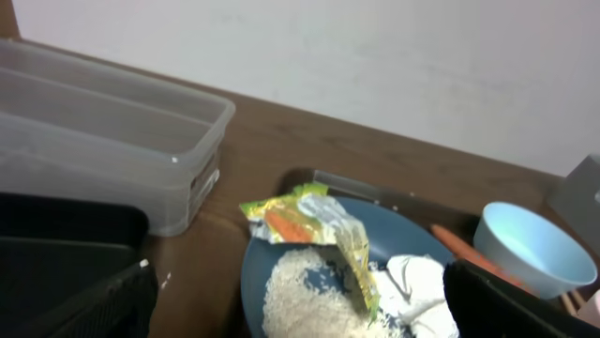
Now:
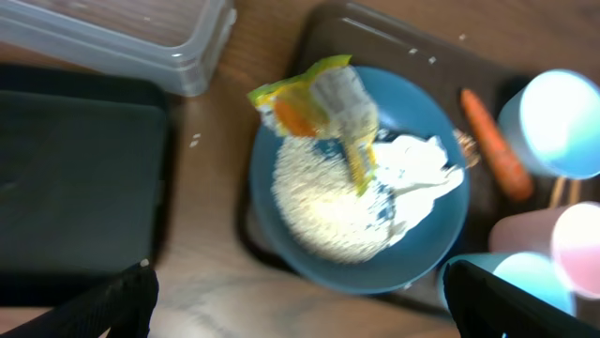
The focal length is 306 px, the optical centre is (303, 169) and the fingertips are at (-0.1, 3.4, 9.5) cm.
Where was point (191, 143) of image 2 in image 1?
[162, 284]
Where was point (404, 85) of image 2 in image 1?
[382, 211]
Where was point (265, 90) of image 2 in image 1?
[255, 203]
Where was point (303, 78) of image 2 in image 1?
[291, 195]
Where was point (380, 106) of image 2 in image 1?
[365, 228]
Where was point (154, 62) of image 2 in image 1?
[145, 177]
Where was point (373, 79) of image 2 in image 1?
[352, 210]
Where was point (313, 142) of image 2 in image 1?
[304, 274]
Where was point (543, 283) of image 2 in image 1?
out of view
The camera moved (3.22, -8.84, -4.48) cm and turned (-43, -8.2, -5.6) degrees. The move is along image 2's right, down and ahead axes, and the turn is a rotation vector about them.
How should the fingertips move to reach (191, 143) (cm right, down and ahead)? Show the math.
In image 1: (162, 284)
Lens distortion: small
With the camera's turn undone = (162, 284) rotated by (43, 8.2, 5.6) degrees = (212, 31)
Shift in y = 31 - 143 = -112 px
Pixels from centre = 31 - 169 = -138 px
Depth = (focal length × move down - pixels from centre × move ahead) / shift = (306 × (-8.84) - (-138) × (-4.48)) / (-112) = (-2705.04 - 618.24) / (-112) = -3323.28 / (-112) = 29.7 cm
Right of the camera = (x - centre x) × depth / focal length = (191 - 303) × 29.7 / 306 = -10.9 cm
Down from the camera = (y - centre y) × depth / focal length = (143 - 169) × 29.7 / 306 = -2.5 cm
Offset = (right, down, depth) - fingertips = (-10.9, -2.5, 29.7) - (-0.1, 3.4, 9.5) = (-10.8, -5.9, 20.2) cm
Between the fingers? no
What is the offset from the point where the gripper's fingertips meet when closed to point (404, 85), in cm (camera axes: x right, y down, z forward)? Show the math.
In image 1: (382, 211)
Lens distortion: small
With the camera's turn undone = (382, 211) rotated by (43, 8.2, 5.6) degrees = (463, -38)
Shift in y = -38 - 85 = -123 px
Pixels from centre = -38 - 169 = -207 px
Depth = (focal length × move down - pixels from centre × move ahead) / shift = (306 × (-8.84) - (-207) × (-4.48)) / (-123) = (-2705.04 - 927.36) / (-123) = -3632.4 / (-123) = 29.5 cm
Right of the camera = (x - centre x) × depth / focal length = (404 - 303) × 29.5 / 306 = 9.7 cm
Down from the camera = (y - centre y) × depth / focal length = (85 - 169) × 29.5 / 306 = -8.1 cm
Offset = (right, down, depth) - fingertips = (9.7, -8.1, 29.5) - (-0.1, 3.4, 9.5) = (9.8, -11.5, 20.0) cm
Between the fingers? no
